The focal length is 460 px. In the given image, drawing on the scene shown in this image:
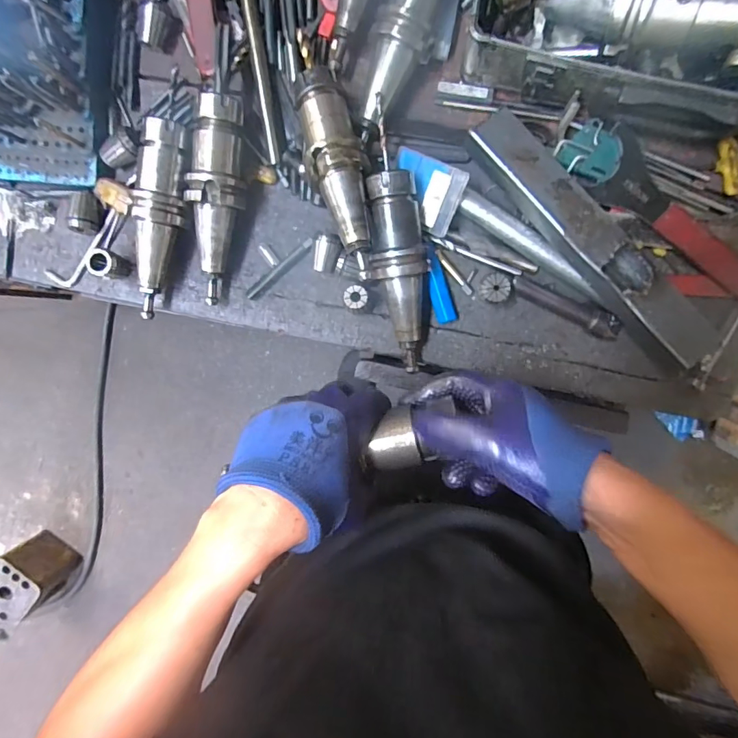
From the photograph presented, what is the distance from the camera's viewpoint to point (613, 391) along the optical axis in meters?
0.49

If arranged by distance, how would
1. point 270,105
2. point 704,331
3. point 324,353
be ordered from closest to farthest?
point 704,331 < point 270,105 < point 324,353

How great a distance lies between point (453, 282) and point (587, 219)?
136 millimetres

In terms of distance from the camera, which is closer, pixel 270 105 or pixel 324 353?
pixel 270 105

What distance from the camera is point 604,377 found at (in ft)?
1.60

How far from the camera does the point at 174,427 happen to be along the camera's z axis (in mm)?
1348

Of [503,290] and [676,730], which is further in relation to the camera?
[503,290]

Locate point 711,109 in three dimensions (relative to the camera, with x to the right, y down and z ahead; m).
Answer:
(0.287, -0.218, 0.389)

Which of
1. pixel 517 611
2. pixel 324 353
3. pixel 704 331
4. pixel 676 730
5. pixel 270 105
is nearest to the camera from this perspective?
pixel 676 730

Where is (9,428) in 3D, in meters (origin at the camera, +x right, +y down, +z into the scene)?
(-1.095, 0.180, 1.373)

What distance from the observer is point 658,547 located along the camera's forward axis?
0.915 ft

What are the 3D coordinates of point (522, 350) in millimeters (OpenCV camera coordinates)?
(164, -20, 491)

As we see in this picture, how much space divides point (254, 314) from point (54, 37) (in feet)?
1.04

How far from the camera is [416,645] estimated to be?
0.26m

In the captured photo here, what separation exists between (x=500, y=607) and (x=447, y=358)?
26.7cm

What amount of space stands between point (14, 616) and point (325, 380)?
1.09m

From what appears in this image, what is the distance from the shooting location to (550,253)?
45.4cm

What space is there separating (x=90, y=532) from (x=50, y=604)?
256 millimetres

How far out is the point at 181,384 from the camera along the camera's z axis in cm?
134.0

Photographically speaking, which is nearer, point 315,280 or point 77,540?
point 315,280

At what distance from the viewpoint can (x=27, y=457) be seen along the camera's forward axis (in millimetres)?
1374

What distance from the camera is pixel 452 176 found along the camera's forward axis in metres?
0.44

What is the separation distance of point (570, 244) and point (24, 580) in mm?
1563
